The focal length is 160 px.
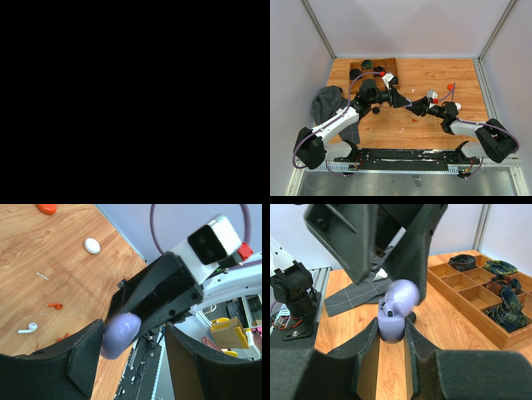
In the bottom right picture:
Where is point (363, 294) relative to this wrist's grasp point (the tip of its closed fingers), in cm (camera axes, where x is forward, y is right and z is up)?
(36.6, -11.1, 3.9)

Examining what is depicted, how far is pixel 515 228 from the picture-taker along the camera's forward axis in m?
0.603

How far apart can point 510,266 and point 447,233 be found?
33.5 cm

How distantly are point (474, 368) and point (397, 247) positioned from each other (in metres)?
0.160

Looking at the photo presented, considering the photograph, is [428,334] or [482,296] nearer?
[428,334]

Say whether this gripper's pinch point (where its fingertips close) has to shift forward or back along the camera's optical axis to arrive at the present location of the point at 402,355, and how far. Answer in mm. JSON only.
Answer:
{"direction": "forward", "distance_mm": 202}

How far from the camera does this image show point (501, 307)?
14.25 inches

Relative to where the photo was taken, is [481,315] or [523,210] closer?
[481,315]

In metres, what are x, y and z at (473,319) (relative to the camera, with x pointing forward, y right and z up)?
(0.407, 0.188, -0.049)

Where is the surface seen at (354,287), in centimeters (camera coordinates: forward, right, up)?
(55.1, -15.6, 4.6)

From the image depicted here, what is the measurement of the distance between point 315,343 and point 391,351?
0.189 m

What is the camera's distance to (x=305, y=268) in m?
0.400

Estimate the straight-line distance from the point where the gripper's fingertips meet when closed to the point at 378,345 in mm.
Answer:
35

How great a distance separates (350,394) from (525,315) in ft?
1.382

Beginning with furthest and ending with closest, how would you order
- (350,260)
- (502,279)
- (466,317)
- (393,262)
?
(502,279) > (466,317) > (393,262) > (350,260)

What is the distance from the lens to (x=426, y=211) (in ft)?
0.516

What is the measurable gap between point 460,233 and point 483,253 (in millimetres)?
158

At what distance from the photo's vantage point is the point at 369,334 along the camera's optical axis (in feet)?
0.333

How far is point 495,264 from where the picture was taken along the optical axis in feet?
1.821

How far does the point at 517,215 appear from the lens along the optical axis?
586mm

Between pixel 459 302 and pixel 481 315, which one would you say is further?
pixel 459 302

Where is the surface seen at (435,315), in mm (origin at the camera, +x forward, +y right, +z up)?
(447, 100, -40)

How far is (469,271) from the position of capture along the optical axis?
541 mm

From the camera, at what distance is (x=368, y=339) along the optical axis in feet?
0.308

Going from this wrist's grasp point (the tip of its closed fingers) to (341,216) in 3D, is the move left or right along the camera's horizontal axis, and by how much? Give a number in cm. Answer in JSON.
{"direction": "left", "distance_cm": 3.6}

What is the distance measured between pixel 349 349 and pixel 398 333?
1.78 inches

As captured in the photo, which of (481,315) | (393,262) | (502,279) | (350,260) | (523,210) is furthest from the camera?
(523,210)
